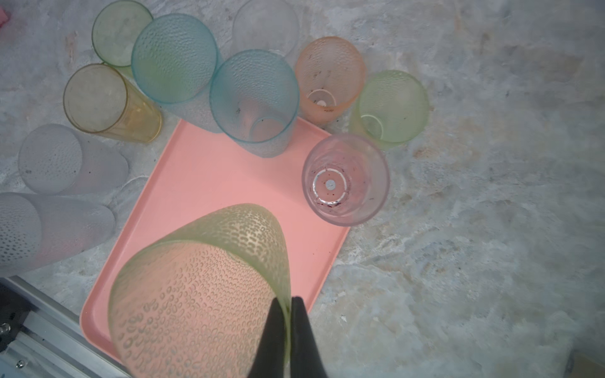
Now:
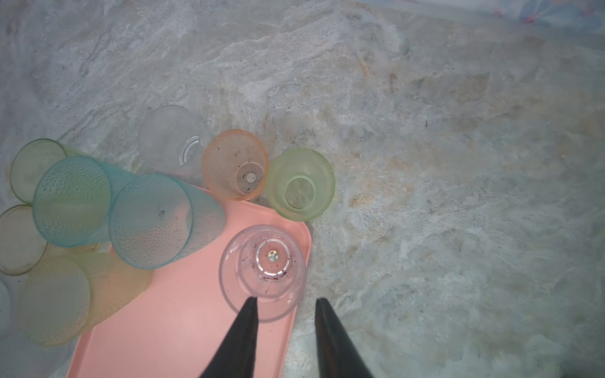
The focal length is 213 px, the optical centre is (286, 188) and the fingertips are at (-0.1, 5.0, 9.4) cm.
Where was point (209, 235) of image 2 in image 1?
[286, 142]
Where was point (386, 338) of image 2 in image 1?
[421, 284]
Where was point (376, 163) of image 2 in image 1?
[448, 121]
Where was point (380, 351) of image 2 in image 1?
[412, 294]
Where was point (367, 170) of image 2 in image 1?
[438, 125]
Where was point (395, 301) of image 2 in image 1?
[437, 254]
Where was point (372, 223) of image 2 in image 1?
[432, 177]
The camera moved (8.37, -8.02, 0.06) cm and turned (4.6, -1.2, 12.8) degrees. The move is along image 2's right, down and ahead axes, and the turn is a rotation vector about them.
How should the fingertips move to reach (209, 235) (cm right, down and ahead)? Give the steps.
Same point in image 1: (286, 142)
Lens distortion: small
Corrected for the turn = (286, 142) rotated by (-4.6, 1.2, -12.8) degrees = (282, 160)
Disparity in y = 160 - 235 = -75 px
Pixels from centre = 160 - 188 = -28 px
Depth = (focal length * move down - pixels from centre * move ahead) / disparity = (213 * (-8.02) - (-28) * 0.06) / (-75) = (-1708.26 - (-1.68)) / (-75) = -1706.58 / (-75) = 22.8 cm
Right of the camera: about -8.3 cm
Down from the camera: about 4.7 cm
Offset = (right, down, depth) - fingertips = (-8.3, 4.7, 22.8) - (-0.1, 5.0, 9.4) = (-8.2, -0.3, 13.4) cm
Between the fingers? no
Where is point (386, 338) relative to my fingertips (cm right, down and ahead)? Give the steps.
Same point in image 1: (421, 284)
Lens distortion: small
Corrected for the turn = (421, 284) rotated by (-4.6, 1.2, -12.8) degrees = (453, 272)
Disparity in x = 453 - 386 = 67 px
Pixels from centre = 453 - 286 = 167 px
Depth = (focal length * move right - pixels from centre * move ahead) / disparity = (213 * 8.37 - 167 * 0.06) / 67 = (1782.81 - 10.02) / 67 = 1772.79 / 67 = 26.5 cm
Right of the camera: about 12.5 cm
Down from the camera: about 17.6 cm
Offset = (right, down, depth) - fingertips = (12.5, 17.6, 26.5) - (-0.1, 5.0, 9.4) = (12.6, 12.6, 17.1) cm
Between the fingers? no
